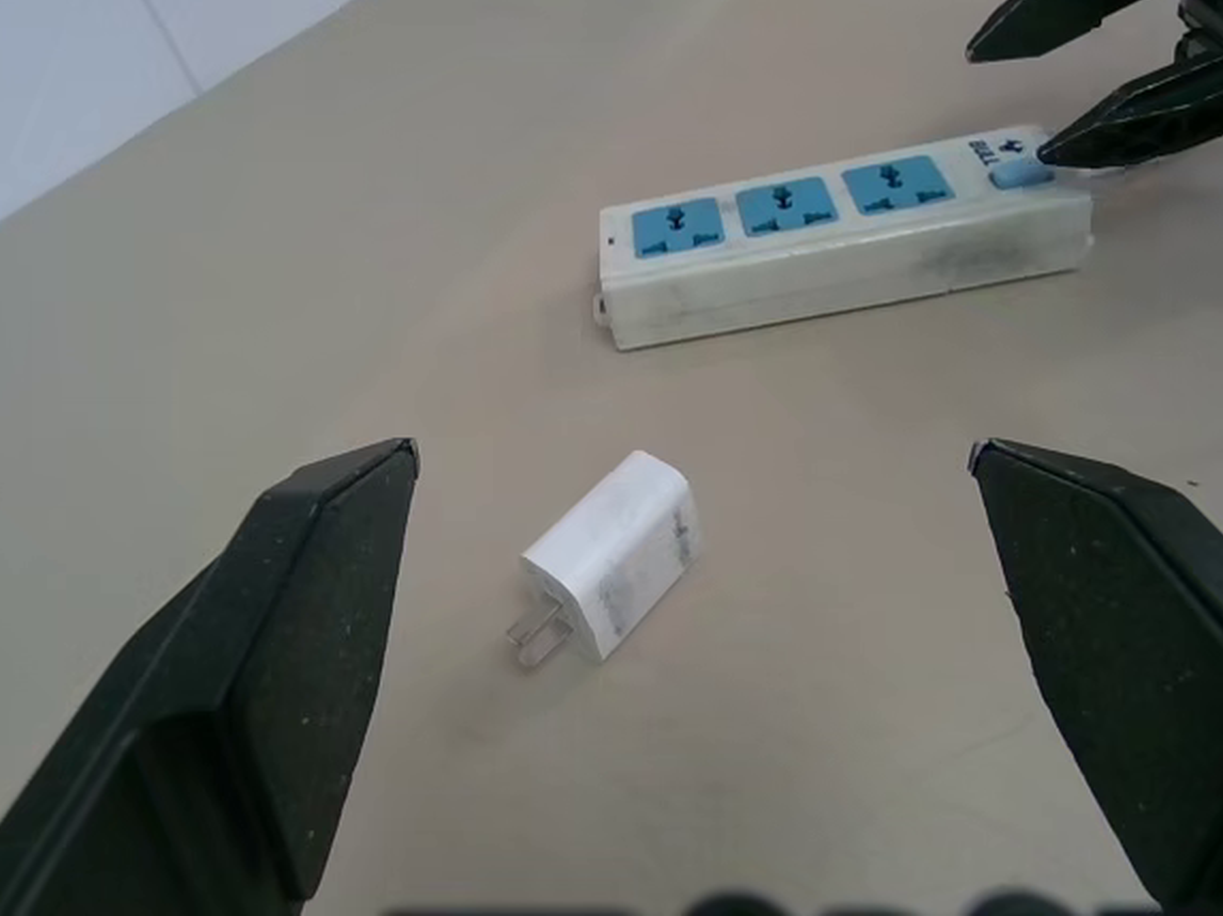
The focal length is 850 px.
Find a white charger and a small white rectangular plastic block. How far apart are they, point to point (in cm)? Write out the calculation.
White charger: pixel (628, 541), depth: about 22.4 cm
Small white rectangular plastic block: pixel (946, 216), depth: about 29.1 cm
Difference in the image plane: about 15.1 cm
Depth difference = 29.1 - 22.4 = 6.7 cm
Distance = sqrt(difference in the image plane^2 + depth difference^2) = sqrt(15.1^2 + 6.7^2) = 16.5 cm
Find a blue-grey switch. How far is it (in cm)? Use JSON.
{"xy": [1019, 174], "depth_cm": 29.6}
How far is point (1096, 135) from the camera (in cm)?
26.6
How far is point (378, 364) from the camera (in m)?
0.347
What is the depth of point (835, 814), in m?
0.184
